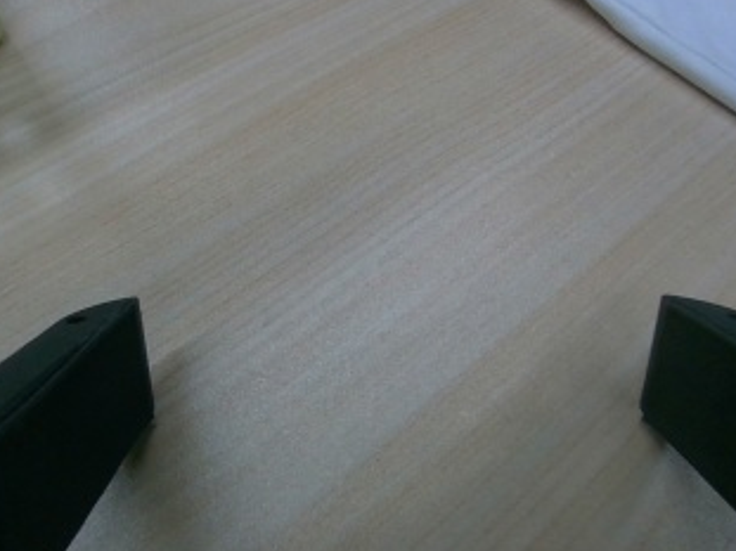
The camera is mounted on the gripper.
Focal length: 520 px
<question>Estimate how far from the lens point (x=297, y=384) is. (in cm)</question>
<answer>10.4 cm</answer>
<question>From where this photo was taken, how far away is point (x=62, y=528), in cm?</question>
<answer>6.4 cm</answer>
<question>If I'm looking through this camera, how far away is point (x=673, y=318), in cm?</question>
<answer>8.2 cm</answer>
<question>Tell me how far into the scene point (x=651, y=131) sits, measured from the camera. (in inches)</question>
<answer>5.5 in</answer>
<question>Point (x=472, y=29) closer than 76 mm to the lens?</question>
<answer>no</answer>
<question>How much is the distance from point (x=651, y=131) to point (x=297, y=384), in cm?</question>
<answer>11.5 cm</answer>
